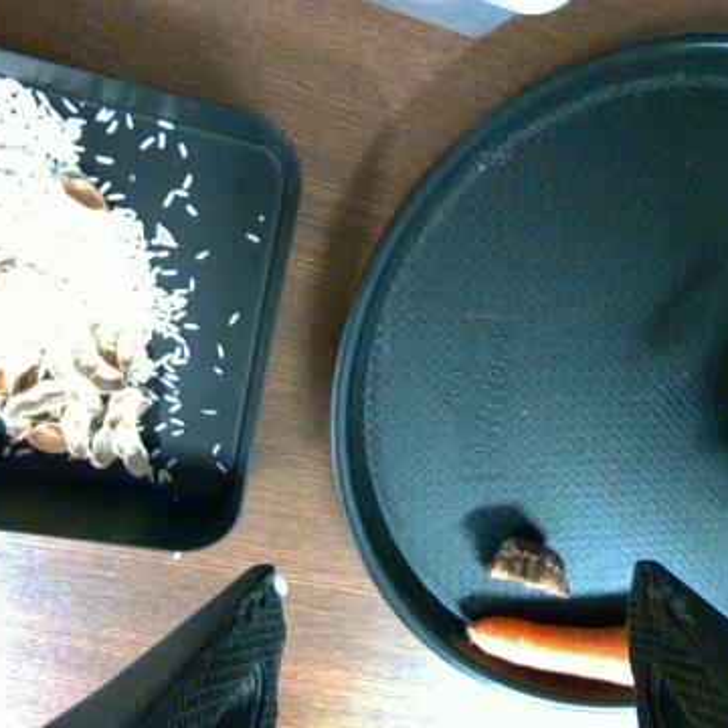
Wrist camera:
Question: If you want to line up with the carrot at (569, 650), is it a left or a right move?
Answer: Should be right.

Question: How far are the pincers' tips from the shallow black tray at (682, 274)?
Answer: Estimated at 27.6 cm.

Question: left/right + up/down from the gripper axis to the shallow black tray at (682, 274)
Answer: Move the gripper 11.3 cm to the right and 3.3 cm down.

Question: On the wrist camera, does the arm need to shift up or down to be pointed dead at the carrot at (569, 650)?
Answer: Nudge it down.

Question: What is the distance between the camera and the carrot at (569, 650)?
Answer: I'd say 35.9 cm.

